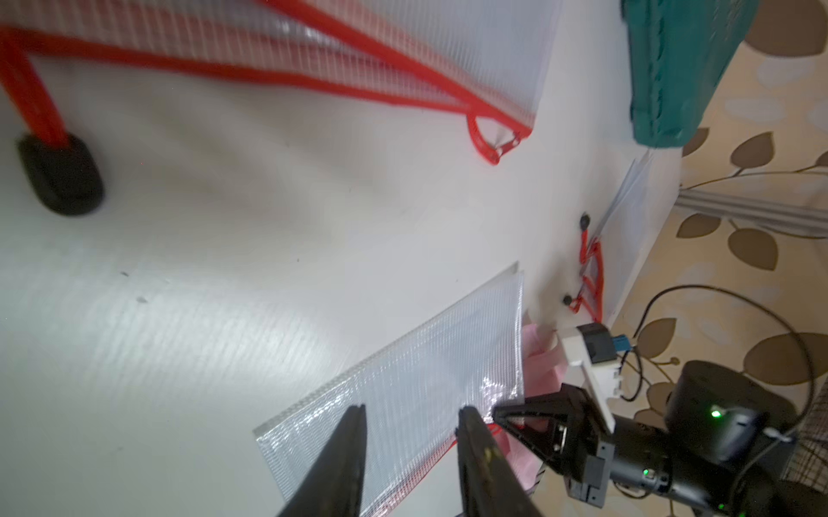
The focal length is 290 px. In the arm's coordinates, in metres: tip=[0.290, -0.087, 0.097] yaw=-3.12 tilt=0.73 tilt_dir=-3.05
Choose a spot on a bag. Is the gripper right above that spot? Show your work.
Bag: pixel (425, 380)
Going straight down, the gripper lands at: (308, 308)
Gap right in the image ≈ 0.087 m
Gap up in the image ≈ -0.105 m
Image right, in the arm's axes = (cos(yaw), sin(yaw)) = (cos(-3.12), sin(-3.12)) = (-1.000, -0.022)
Image up, in the arm's axes = (-sin(yaw), cos(yaw)) = (0.022, -1.000)
Move = gap right × image right + gap up × image up = 0.087 × (-1.000, -0.022) + (-0.105) × (0.022, -1.000) = (-0.089, 0.103) m
Target = tip + move = (0.290, -0.087) + (-0.089, 0.103) = (0.201, 0.016) m
Length of the move = √((-0.089)² + 0.103²) = 0.136 m
Lined up (within 0.02 m)? 0.136 ≥ 0.02, so no
